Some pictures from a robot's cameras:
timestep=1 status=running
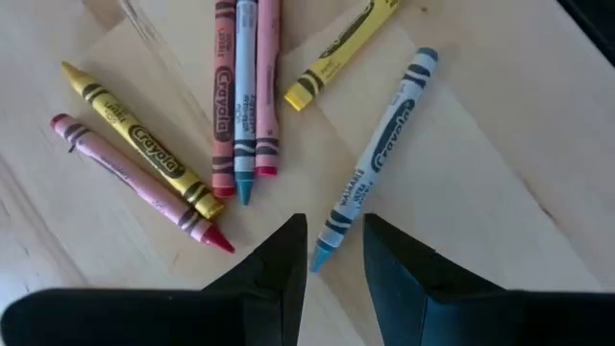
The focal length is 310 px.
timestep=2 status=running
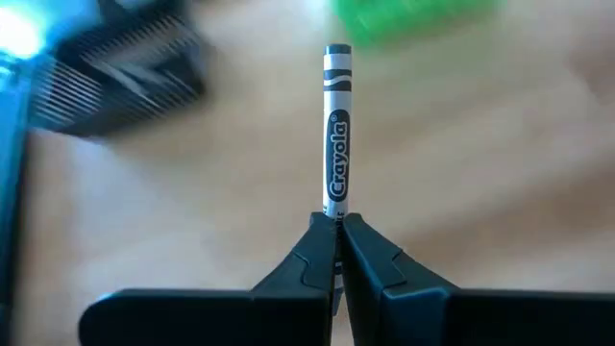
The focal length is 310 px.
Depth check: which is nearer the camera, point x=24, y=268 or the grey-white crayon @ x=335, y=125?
The grey-white crayon @ x=335, y=125
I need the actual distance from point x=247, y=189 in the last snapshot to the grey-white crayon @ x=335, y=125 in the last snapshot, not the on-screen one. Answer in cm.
16.2 cm
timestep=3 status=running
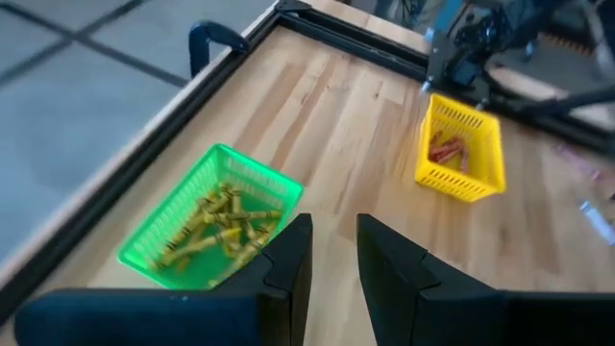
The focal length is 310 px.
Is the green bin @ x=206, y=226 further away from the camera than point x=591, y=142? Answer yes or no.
No
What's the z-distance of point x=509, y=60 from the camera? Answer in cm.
260.9 cm
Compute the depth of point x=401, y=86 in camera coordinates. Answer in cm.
57.9 cm
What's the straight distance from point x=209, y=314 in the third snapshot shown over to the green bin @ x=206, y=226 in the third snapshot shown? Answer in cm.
32.0 cm
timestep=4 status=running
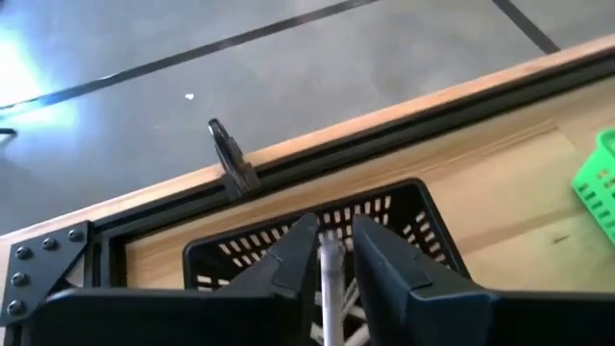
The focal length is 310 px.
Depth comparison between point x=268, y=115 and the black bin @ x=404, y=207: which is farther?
Point x=268, y=115
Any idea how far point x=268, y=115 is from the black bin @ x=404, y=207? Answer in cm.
123.4 cm
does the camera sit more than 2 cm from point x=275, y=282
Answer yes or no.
Yes
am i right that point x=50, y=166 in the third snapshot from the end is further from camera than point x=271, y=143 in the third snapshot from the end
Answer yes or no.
Yes
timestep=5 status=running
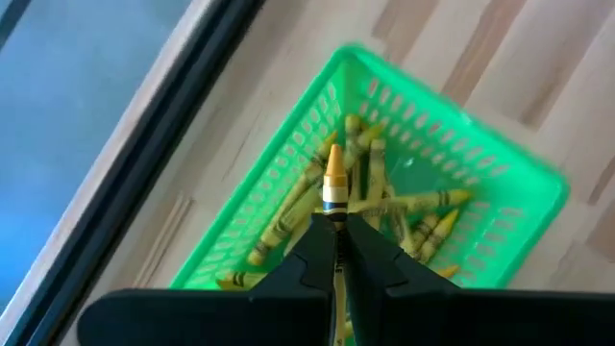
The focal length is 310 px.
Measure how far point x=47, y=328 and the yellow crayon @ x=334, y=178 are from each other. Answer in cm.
21.1 cm
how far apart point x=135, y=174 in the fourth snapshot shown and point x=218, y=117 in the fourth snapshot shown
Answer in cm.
43.0 cm
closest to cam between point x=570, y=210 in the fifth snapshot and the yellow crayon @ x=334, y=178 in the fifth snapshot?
The yellow crayon @ x=334, y=178 in the fifth snapshot
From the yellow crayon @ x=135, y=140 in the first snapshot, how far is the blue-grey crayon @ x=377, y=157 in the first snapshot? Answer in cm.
9.6 cm
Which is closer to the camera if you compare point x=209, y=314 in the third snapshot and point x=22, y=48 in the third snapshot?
Point x=209, y=314 in the third snapshot
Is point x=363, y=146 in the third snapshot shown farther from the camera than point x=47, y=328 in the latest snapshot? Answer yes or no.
Yes
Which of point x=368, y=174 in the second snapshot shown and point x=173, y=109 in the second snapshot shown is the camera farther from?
Point x=173, y=109 in the second snapshot shown
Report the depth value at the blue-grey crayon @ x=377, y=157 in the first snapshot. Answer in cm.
11.5 cm
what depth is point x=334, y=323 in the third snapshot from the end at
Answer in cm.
31.7 cm
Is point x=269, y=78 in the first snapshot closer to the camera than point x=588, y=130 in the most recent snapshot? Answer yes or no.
Yes
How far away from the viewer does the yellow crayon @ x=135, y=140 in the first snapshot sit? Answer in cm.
12.4 cm
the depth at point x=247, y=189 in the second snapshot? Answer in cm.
24.6 cm
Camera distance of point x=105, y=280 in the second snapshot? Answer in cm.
24.8 cm
